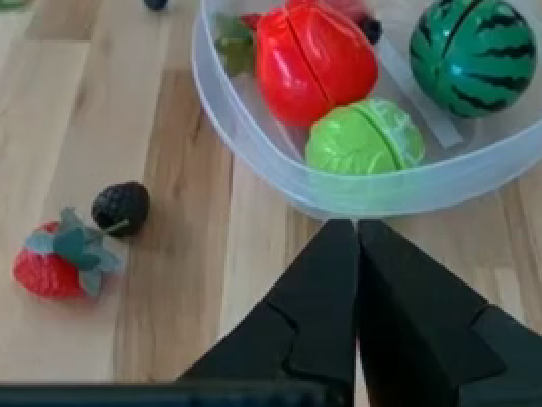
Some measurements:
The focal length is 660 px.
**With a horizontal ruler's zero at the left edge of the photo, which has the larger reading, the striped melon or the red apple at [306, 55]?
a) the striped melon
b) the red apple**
a

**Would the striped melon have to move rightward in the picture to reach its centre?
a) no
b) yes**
a

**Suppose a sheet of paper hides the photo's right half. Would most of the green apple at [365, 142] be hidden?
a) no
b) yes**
b

